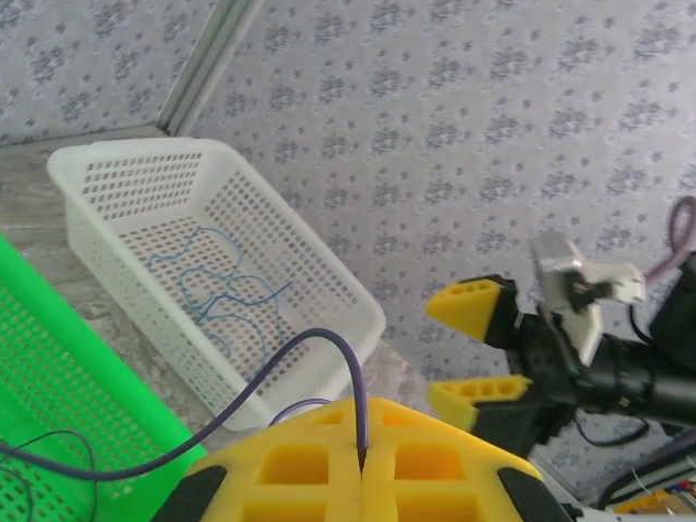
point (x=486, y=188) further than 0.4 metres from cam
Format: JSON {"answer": true}
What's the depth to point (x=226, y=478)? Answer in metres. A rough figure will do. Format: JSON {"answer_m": 0.06}
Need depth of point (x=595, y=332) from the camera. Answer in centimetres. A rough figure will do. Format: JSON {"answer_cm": 28}
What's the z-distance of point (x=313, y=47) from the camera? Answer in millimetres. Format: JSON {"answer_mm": 656}
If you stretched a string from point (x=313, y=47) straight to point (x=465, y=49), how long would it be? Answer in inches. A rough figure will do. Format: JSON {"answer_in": 9}
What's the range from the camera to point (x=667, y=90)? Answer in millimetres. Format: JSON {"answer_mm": 540}
